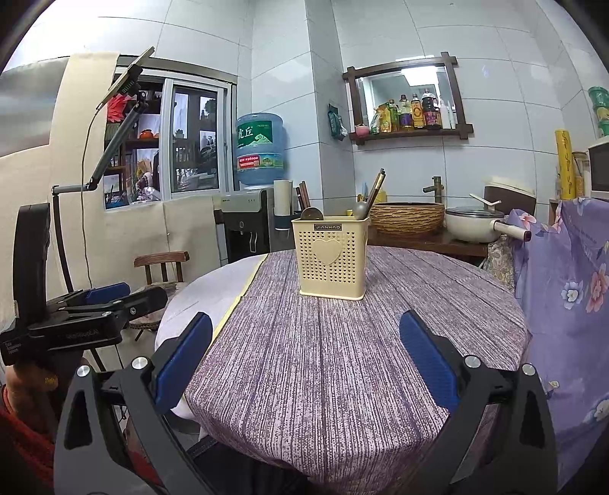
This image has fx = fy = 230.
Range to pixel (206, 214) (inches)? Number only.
46.3
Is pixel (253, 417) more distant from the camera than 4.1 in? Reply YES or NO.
YES.
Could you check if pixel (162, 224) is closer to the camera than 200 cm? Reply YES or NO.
YES.
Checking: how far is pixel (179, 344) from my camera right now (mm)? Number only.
80
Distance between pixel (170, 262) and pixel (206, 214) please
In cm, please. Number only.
38.2
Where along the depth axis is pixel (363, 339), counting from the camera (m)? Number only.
0.309
